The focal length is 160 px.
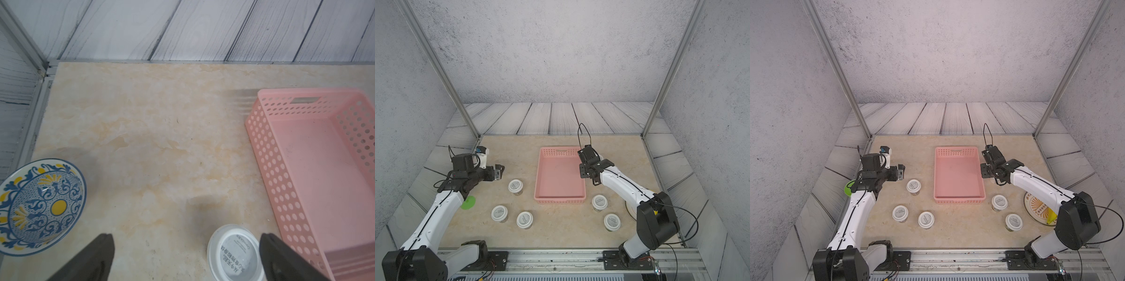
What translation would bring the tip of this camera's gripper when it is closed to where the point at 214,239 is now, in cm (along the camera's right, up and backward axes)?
(3.9, -6.6, -10.9)

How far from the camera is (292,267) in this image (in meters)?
0.065

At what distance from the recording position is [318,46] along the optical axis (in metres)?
0.510

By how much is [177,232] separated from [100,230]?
12.3 cm

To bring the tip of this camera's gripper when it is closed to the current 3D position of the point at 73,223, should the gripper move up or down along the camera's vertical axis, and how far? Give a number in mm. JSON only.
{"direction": "down", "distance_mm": 48}

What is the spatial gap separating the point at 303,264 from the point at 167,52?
479mm

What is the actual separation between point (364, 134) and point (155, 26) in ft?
1.679

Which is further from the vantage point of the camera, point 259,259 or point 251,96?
point 251,96

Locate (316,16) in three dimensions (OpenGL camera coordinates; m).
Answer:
(0.335, 0.305, -0.442)

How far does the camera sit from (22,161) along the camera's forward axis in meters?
0.285

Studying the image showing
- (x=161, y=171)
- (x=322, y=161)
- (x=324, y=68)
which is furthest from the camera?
(x=324, y=68)

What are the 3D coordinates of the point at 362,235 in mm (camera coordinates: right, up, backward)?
(322, -164, -296)

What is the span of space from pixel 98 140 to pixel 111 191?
4.01 inches

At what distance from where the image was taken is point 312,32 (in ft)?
1.550

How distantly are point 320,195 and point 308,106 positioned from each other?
0.182 meters

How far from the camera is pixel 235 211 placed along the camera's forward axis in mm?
285

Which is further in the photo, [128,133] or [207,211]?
[128,133]

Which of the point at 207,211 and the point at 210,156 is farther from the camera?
the point at 210,156

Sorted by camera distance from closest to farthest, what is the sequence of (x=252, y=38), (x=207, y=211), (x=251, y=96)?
(x=207, y=211), (x=251, y=96), (x=252, y=38)

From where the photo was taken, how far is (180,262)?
238 mm

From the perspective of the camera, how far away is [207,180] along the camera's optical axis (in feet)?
0.997

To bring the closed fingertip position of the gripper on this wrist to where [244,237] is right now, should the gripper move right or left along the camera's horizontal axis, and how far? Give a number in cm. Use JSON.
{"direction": "right", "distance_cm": 7.7}

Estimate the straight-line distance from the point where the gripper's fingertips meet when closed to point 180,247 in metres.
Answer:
0.188

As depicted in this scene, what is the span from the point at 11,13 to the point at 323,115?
72.2 cm

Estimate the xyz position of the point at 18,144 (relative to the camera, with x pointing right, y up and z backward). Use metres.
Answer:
(-0.349, -0.008, -0.310)

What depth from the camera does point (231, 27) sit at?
0.425m

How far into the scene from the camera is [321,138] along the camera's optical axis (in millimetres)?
386
